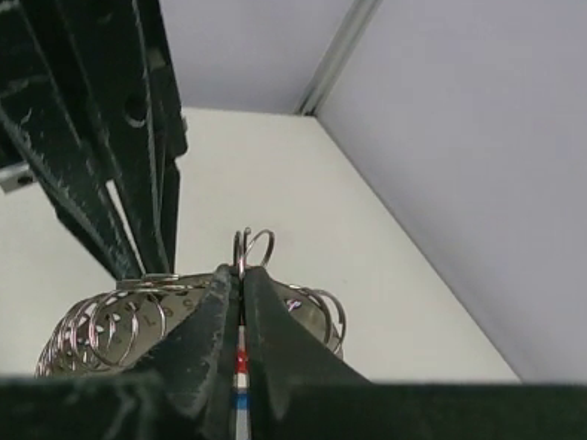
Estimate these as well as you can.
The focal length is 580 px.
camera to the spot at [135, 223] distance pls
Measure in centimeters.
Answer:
Estimated at 18.5 cm.
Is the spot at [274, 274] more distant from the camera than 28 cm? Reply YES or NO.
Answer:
YES.
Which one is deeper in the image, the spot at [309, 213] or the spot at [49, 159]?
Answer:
The spot at [309, 213] lies farther out.
